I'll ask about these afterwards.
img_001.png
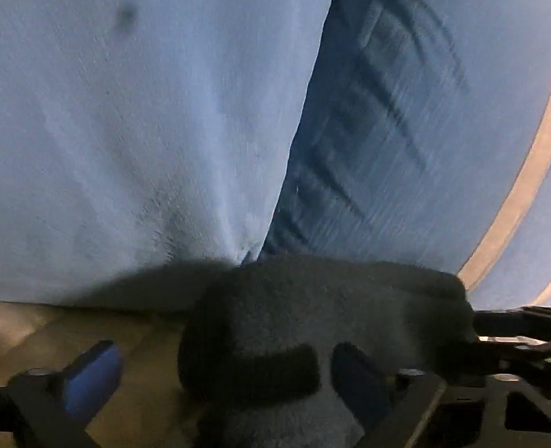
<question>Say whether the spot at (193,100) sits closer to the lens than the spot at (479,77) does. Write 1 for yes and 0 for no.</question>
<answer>1</answer>
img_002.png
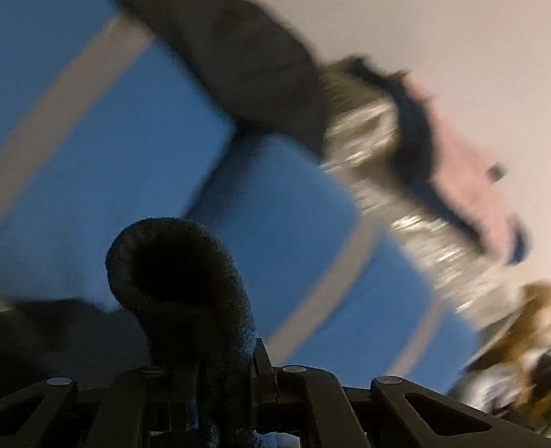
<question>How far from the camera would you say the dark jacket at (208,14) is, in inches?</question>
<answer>Approx. 17 inches.</answer>
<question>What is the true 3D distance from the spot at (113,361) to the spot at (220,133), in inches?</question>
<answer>Approx. 10 inches.</answer>
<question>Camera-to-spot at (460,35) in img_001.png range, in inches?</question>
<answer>Approx. 8 inches.</answer>
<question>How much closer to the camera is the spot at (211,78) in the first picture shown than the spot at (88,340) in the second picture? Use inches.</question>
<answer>9 inches.</answer>
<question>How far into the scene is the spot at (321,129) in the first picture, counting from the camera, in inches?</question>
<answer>Approx. 9 inches.</answer>
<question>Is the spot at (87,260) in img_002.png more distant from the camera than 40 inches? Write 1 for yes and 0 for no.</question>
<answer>0</answer>
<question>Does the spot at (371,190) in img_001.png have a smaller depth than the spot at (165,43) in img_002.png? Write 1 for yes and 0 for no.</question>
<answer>1</answer>
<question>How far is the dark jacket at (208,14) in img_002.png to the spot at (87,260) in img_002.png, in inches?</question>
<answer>Approx. 11 inches.</answer>
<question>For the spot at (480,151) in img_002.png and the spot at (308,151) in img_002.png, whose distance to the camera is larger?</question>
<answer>The spot at (480,151) in img_002.png.</answer>
